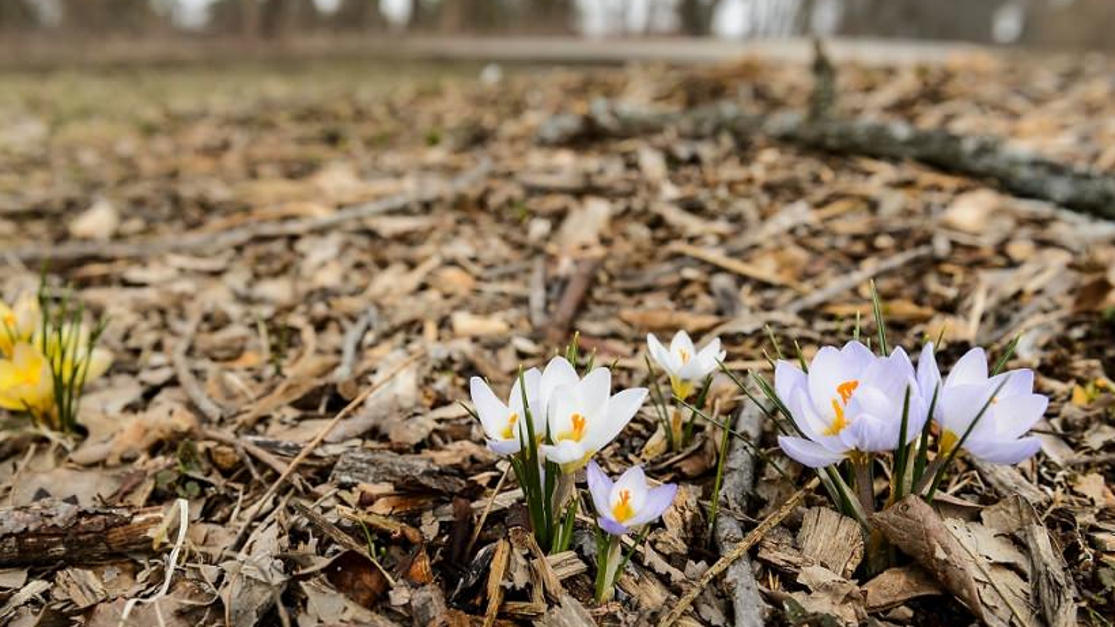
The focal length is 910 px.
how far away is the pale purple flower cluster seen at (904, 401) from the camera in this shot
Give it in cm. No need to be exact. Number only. 27
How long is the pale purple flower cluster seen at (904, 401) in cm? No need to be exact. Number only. 8
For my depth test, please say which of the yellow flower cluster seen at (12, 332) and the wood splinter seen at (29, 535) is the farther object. yellow flower cluster
